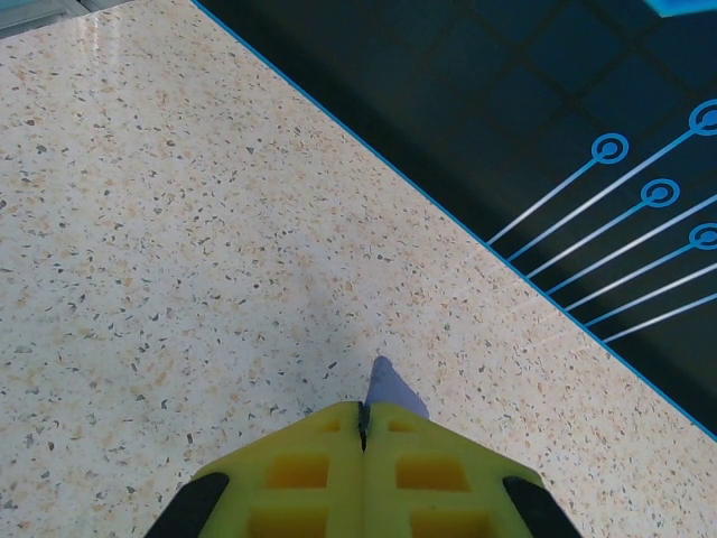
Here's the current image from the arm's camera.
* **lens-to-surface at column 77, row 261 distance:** 0.167 metres
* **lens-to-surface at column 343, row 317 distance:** 0.208 metres
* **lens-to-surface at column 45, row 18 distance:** 0.216 metres
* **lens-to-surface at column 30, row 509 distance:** 0.129 metres
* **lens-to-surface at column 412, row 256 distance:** 0.248 metres
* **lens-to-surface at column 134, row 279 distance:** 0.173 metres
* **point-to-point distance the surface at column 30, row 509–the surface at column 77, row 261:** 0.084 metres
